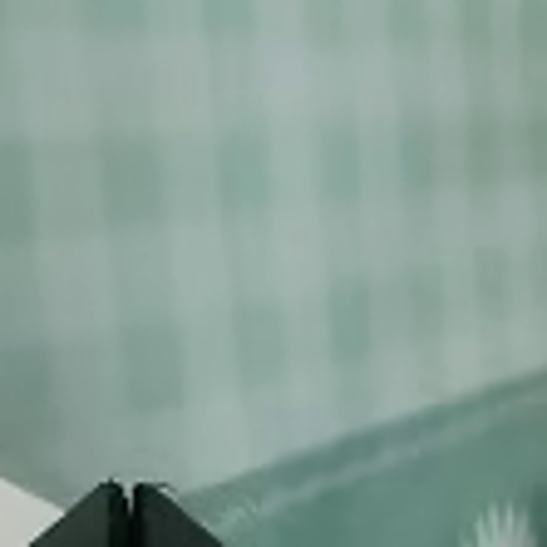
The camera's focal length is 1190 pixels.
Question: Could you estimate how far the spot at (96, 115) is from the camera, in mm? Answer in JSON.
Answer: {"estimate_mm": 478}

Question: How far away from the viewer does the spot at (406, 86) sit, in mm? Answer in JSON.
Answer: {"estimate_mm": 655}

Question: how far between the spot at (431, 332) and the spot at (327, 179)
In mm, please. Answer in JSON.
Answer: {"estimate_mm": 128}

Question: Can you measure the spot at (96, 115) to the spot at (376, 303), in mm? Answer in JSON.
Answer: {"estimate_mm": 218}

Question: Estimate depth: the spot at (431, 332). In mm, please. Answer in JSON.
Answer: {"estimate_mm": 680}

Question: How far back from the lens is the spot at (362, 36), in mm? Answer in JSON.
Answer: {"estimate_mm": 620}

